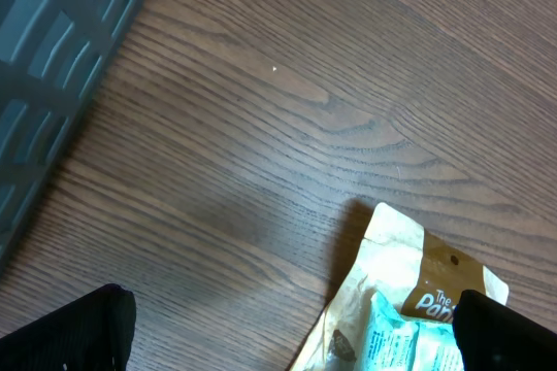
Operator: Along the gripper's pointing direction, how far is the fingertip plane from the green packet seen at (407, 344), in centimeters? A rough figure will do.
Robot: Approximately 7 cm.
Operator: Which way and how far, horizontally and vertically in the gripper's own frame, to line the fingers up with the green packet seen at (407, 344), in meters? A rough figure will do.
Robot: It's 0.07 m right and 0.10 m down.
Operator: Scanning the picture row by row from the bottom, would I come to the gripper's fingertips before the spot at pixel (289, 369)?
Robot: No.
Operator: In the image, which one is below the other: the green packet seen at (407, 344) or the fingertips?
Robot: The green packet seen at (407, 344) appears below the fingertips in the image.
